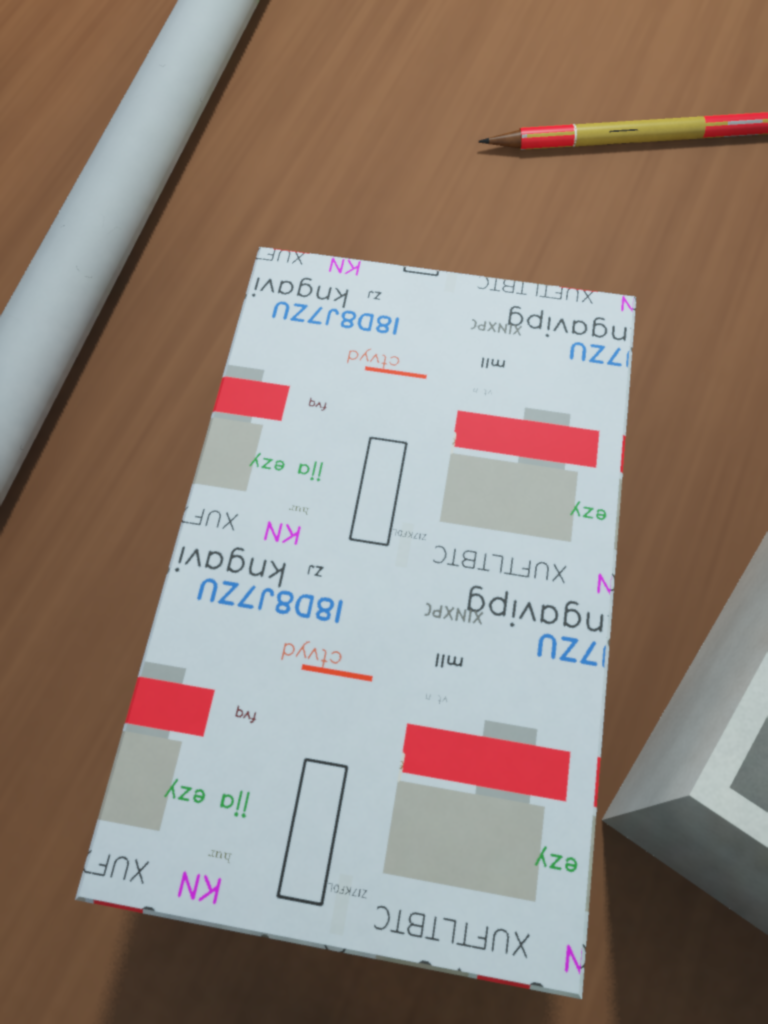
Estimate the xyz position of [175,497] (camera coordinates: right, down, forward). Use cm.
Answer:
(-6.4, -0.4, 26.8)

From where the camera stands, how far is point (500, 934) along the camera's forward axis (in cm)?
16.4

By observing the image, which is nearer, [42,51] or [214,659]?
[214,659]

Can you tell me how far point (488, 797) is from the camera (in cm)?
17.3

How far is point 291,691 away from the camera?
0.181 m

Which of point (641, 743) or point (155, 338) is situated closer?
point (641, 743)

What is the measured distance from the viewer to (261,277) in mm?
222

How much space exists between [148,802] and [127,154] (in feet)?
0.697

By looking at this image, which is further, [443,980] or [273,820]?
[443,980]

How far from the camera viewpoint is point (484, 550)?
19.3cm

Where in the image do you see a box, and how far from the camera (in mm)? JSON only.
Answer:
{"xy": [386, 628], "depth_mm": 186}

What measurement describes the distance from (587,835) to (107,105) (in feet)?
0.998

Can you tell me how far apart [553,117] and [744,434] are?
14.1 cm

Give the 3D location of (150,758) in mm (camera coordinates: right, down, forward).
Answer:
(-47, 49, 177)

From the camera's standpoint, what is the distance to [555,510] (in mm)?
196

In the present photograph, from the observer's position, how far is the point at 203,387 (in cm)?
28.3

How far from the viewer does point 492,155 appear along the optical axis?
12.53 inches

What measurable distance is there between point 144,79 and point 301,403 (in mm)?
166
